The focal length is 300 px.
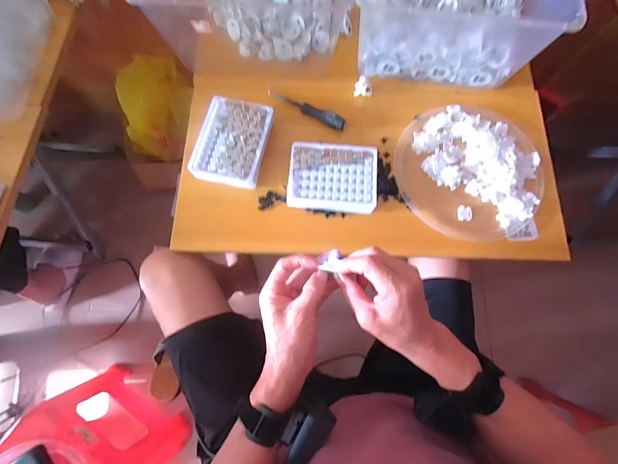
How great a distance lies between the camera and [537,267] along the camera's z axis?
1589 mm

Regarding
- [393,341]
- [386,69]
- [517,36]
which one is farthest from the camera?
[386,69]

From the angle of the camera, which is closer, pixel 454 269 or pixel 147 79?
pixel 454 269

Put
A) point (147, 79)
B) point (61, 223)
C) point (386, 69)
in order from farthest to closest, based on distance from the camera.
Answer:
point (61, 223)
point (147, 79)
point (386, 69)

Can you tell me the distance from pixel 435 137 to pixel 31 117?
648mm

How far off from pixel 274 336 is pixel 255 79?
1.350 feet

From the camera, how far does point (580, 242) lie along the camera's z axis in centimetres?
134.3

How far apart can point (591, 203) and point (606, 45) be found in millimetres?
422

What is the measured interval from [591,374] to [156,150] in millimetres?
2233

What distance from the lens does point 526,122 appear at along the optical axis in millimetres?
499

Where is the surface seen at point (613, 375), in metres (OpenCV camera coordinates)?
(1.507, 0.709, 1.492)

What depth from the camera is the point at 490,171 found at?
1.521 feet

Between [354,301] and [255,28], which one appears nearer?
[354,301]

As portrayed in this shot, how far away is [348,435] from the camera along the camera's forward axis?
319 mm

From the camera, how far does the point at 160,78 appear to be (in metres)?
0.770

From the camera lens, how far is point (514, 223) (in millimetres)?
454

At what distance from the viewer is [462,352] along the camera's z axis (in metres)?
0.337

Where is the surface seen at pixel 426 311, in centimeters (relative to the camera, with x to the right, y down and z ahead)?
(13.1, 8.8, 33.7)

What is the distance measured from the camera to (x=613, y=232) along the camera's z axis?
1.185 meters

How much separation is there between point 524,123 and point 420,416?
0.479 m

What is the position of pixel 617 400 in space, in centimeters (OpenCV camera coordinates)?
(153.7, 84.0, 150.5)

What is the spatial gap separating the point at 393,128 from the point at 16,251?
36.74 inches

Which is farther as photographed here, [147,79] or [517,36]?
[147,79]
